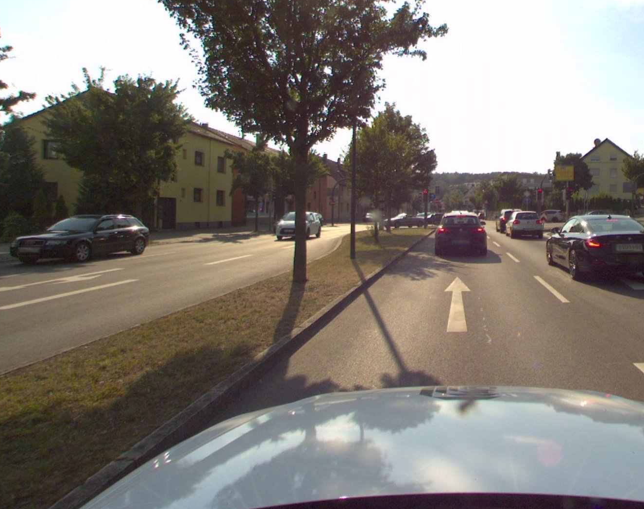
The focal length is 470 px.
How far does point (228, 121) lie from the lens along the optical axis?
8274 millimetres

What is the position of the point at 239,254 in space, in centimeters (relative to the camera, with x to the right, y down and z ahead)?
(-267, -5, 1832)

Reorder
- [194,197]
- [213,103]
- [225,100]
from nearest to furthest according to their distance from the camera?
[213,103], [225,100], [194,197]

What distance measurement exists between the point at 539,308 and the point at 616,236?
284 centimetres

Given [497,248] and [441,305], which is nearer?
[441,305]

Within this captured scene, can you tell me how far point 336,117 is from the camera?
858cm

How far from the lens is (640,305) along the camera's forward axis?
6391 millimetres

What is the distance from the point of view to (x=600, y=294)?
7402mm

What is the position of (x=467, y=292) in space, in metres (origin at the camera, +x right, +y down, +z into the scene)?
(2.68, 0.72, 8.41)

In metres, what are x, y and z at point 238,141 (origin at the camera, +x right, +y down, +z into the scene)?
(-8.01, -11.59, 51.93)

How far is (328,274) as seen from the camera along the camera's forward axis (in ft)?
33.9

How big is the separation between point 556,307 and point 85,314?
7.01m

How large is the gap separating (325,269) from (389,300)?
137 inches

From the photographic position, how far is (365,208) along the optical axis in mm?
77212

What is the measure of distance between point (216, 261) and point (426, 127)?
1918cm

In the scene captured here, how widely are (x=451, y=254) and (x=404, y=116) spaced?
14.8 m

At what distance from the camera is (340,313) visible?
7.24 m

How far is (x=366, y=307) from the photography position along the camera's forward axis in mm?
7495

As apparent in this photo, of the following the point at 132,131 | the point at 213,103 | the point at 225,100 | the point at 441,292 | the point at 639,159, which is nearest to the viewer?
the point at 213,103

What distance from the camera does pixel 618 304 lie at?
21.3 feet

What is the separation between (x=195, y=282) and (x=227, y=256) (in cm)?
645

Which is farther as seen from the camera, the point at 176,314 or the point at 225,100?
the point at 225,100

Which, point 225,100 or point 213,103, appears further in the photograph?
point 225,100
